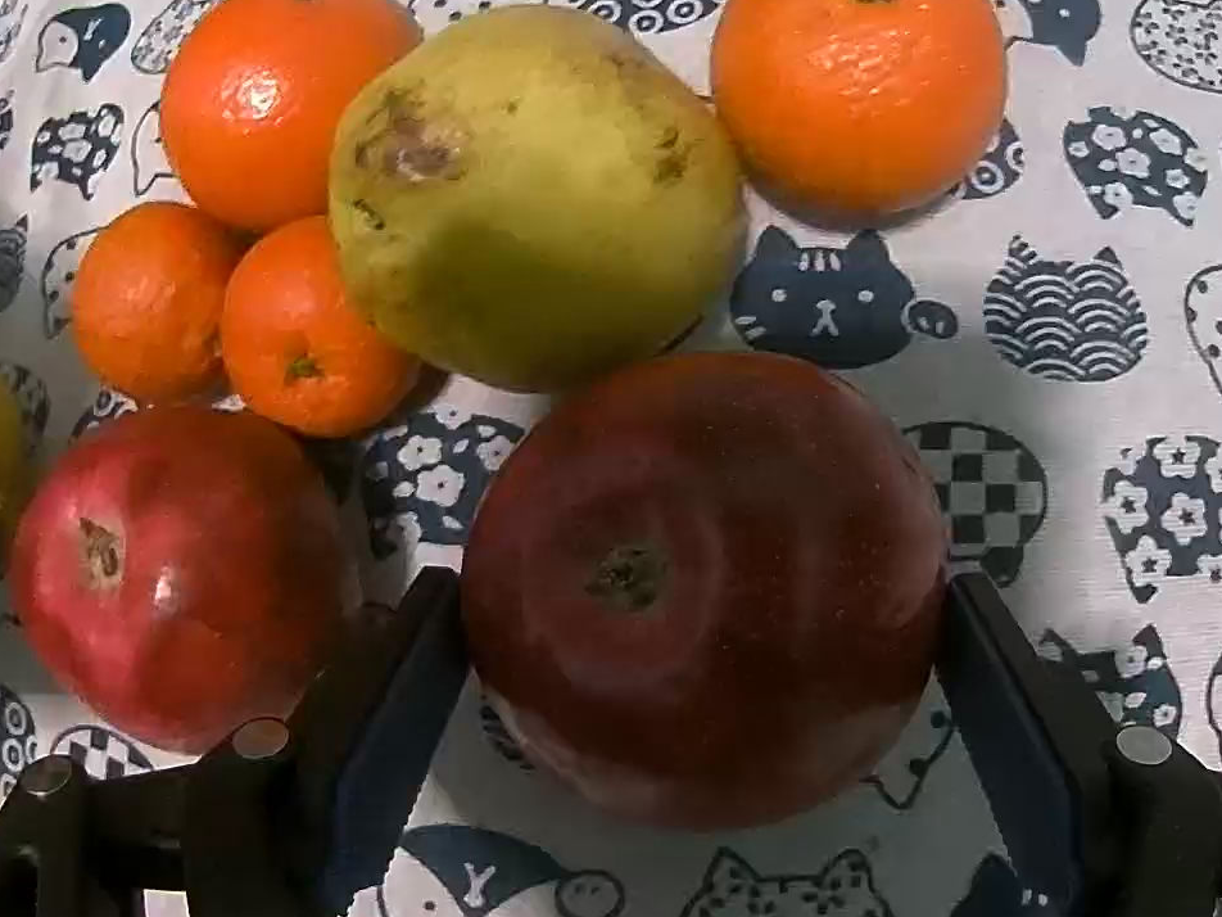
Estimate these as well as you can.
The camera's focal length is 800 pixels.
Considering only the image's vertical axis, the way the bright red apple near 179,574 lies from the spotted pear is down.
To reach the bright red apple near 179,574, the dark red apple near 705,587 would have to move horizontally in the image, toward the left.
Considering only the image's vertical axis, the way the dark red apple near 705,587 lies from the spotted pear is down.
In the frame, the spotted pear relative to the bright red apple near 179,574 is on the right.
